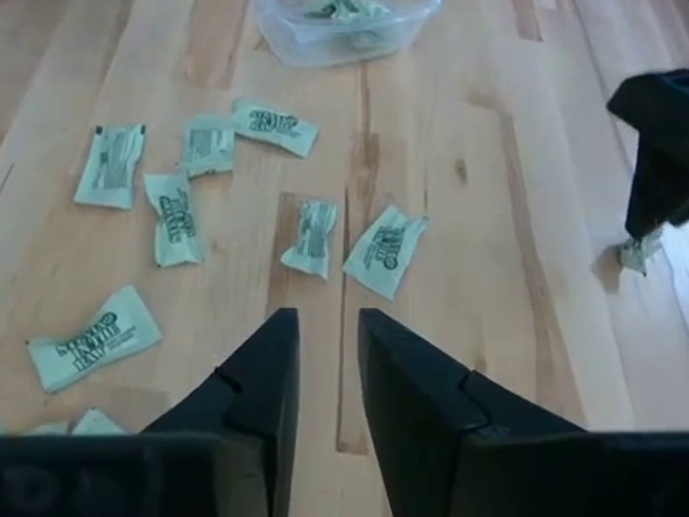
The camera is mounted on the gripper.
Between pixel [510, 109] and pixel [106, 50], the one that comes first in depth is pixel [106, 50].
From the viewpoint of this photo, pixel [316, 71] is 382 mm away.
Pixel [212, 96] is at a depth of 346 mm.
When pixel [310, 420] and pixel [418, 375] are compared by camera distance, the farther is pixel [310, 420].
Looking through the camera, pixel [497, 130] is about 397 mm away.
